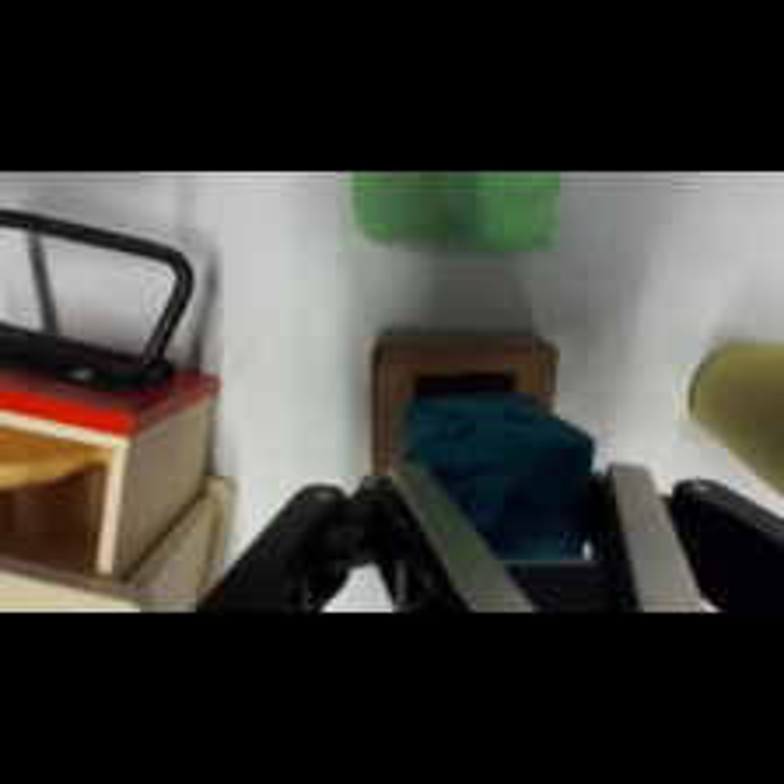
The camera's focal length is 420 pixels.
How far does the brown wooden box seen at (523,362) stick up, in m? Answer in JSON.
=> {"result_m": 0.039}
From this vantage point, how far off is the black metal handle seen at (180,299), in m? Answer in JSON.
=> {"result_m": 0.195}
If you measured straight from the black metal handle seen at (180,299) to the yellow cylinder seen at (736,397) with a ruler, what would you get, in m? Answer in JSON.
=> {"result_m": 0.267}
